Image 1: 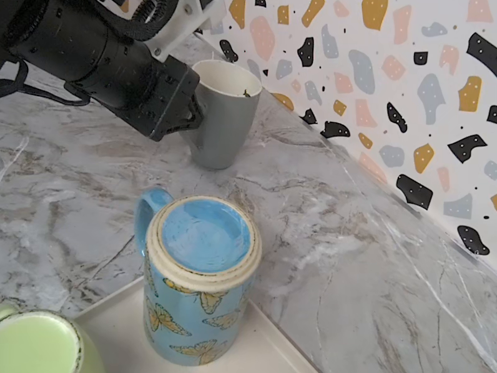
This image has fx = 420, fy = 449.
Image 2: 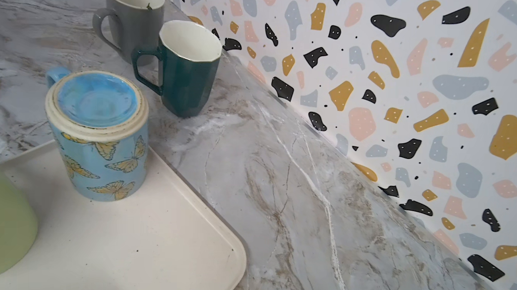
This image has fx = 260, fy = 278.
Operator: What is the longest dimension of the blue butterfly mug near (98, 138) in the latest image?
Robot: 0.134 metres
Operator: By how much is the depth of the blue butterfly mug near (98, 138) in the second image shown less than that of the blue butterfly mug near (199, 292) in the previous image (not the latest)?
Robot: 0.054 metres
